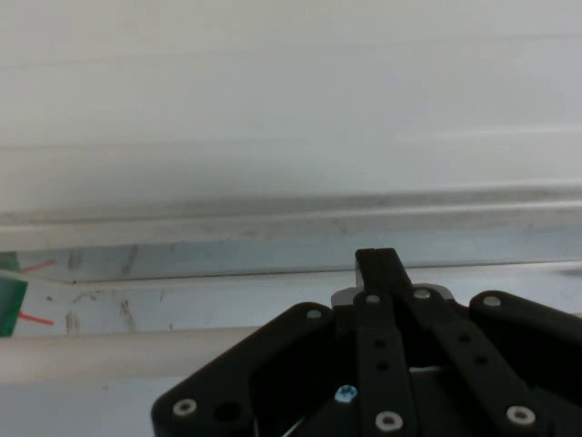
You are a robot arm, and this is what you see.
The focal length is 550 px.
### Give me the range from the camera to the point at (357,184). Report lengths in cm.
Somewhere near 18.0 cm.

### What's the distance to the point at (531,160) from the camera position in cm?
Roughly 17.3 cm from the viewpoint.

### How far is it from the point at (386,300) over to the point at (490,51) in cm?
approx 7.7 cm

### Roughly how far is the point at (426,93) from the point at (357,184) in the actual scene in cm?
Somewhere around 3.5 cm.

